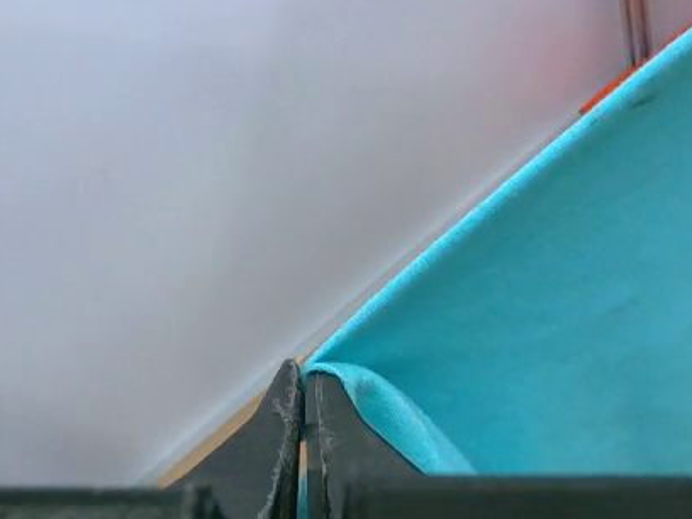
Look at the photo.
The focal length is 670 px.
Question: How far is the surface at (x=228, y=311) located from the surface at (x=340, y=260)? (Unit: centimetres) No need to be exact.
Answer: 18 centimetres

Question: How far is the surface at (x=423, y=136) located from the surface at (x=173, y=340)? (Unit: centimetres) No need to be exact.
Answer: 45 centimetres

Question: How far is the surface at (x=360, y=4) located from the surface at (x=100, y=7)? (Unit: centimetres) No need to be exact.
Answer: 31 centimetres

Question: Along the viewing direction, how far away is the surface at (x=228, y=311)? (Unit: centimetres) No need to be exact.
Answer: 91 centimetres

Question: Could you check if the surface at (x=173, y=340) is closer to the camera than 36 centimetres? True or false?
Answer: false

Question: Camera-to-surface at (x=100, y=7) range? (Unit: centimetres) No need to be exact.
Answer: 67 centimetres

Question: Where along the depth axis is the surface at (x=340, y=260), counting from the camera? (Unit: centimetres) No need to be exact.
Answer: 98 centimetres

